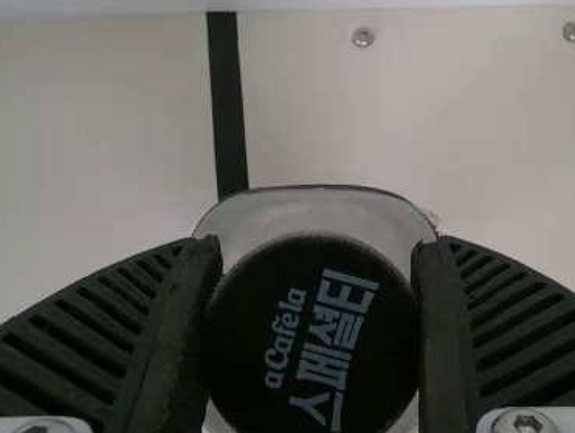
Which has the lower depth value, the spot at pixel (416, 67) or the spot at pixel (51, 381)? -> spot at pixel (51, 381)
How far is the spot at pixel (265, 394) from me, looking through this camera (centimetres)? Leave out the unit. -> 10.1
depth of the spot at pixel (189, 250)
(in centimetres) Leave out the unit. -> 11.6
